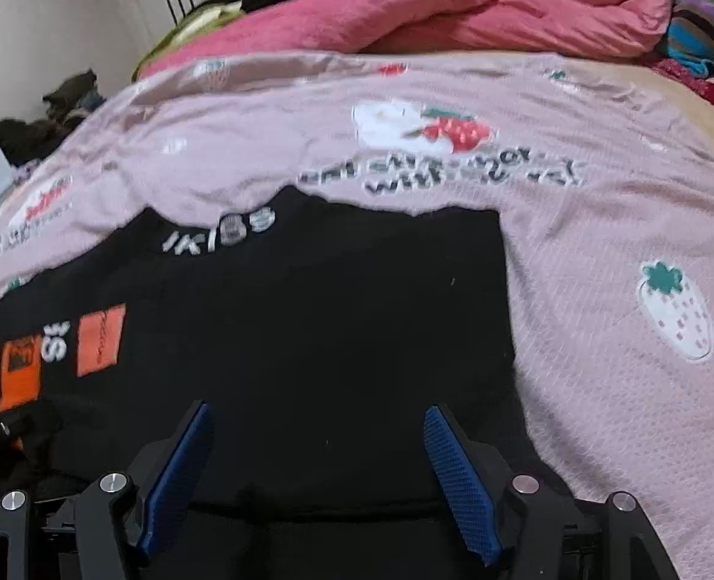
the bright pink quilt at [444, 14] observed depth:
0.662 m
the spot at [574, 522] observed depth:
0.063 m
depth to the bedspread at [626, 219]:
0.223 m
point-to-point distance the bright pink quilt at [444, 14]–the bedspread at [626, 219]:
0.725 m
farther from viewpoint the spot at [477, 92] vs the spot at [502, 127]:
the spot at [477, 92]
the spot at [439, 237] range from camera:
0.211 m
